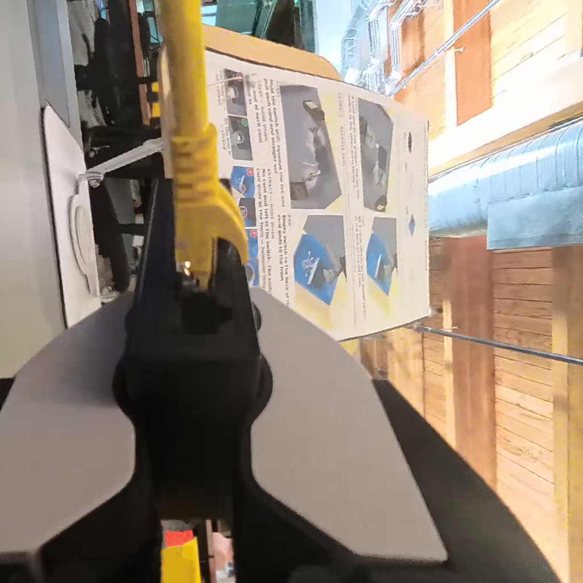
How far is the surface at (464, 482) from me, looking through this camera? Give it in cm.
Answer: Approx. 7.7 centimeters
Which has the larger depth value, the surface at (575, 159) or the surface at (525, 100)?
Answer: The surface at (525, 100)
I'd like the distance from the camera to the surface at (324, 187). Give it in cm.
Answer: Approx. 52.4 centimeters
